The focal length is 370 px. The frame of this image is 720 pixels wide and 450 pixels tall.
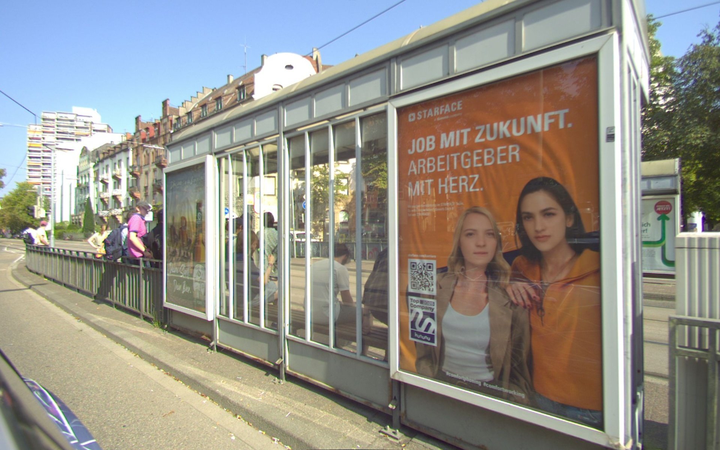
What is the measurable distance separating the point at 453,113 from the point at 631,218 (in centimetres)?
107

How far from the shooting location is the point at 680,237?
1764mm

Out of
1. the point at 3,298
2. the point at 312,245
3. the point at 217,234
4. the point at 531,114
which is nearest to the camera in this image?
the point at 531,114

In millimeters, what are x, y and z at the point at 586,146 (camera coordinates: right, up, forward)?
(1109, 359, 1790)

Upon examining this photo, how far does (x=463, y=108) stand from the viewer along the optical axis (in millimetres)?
2226

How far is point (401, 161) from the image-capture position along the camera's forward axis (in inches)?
98.0

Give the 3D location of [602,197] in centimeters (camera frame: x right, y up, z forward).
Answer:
(115, 12, 174)

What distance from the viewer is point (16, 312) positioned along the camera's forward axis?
24.0ft

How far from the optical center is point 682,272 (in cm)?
174

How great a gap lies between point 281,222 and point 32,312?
275 inches

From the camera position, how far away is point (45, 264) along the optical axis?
11.1 m

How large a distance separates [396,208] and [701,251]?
1.55m

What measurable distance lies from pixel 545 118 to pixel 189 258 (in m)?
4.08

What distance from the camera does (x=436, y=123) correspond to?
7.69 feet

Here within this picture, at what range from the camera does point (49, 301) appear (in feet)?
26.4

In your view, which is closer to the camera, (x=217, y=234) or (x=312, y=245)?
(x=312, y=245)

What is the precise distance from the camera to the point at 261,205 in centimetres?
365

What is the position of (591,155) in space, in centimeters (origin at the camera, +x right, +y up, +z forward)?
(113, 32, 178)

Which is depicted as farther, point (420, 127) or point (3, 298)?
point (3, 298)

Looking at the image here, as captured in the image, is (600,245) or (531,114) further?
(531,114)

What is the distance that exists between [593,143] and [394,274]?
34.6 ft

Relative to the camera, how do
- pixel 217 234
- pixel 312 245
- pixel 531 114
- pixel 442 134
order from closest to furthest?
1. pixel 531 114
2. pixel 442 134
3. pixel 312 245
4. pixel 217 234

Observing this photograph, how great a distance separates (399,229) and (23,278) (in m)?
14.4
